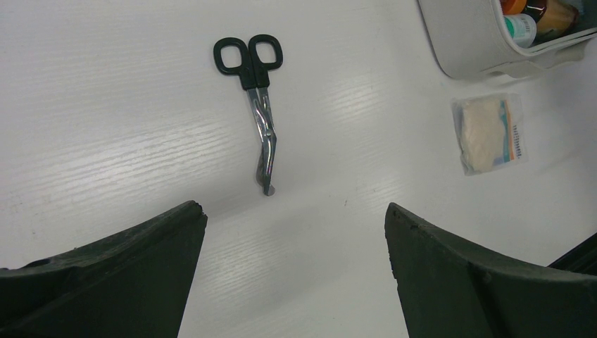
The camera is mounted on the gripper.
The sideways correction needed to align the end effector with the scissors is 43 mm left.
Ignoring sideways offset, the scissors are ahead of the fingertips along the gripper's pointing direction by 163 mm.
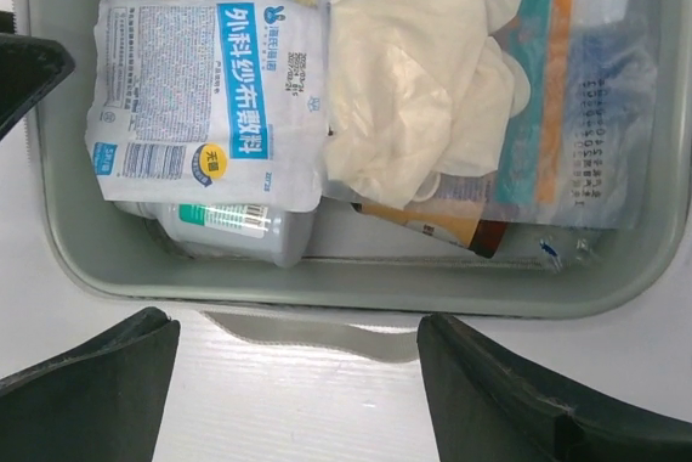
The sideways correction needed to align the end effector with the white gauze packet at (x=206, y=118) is 41 mm left.
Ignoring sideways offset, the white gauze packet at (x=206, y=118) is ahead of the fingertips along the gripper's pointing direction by 115 mm.
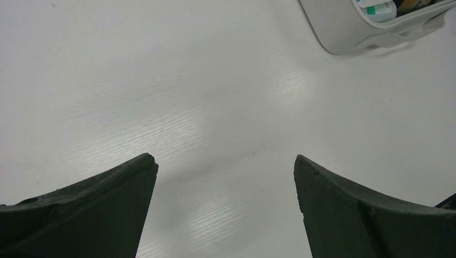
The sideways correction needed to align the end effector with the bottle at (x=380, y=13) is 215 mm right.
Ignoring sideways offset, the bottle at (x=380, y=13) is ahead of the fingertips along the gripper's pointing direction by 260 mm.
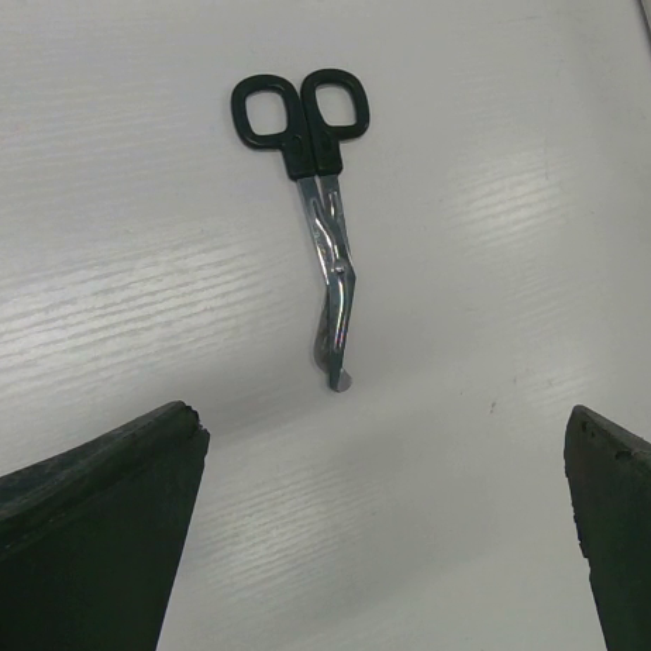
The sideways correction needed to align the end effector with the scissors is 39 mm left.
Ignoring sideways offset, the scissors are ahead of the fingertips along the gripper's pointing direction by 162 mm.
